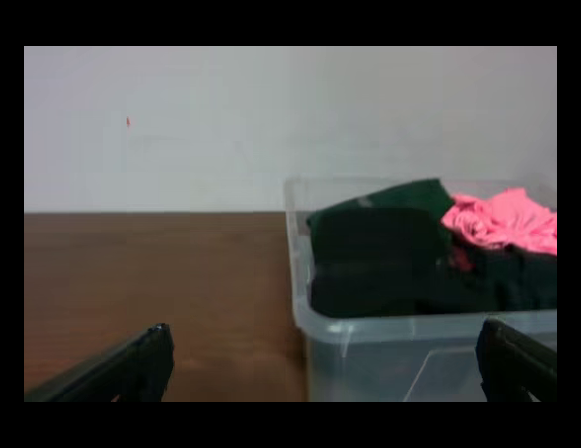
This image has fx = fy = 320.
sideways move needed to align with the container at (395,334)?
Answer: 4.8 centimeters right.
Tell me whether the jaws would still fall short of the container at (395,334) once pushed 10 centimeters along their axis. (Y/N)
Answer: N.
